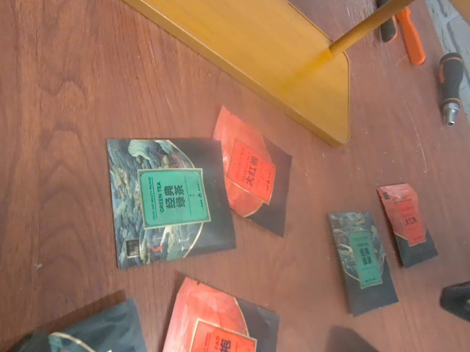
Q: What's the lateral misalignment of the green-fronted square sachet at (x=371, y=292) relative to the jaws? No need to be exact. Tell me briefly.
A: Best guess: 0.18 metres right.
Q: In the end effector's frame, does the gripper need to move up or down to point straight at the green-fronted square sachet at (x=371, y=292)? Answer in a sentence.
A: Move the gripper down.
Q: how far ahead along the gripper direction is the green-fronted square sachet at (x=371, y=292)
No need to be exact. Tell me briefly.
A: Something like 0.15 metres.
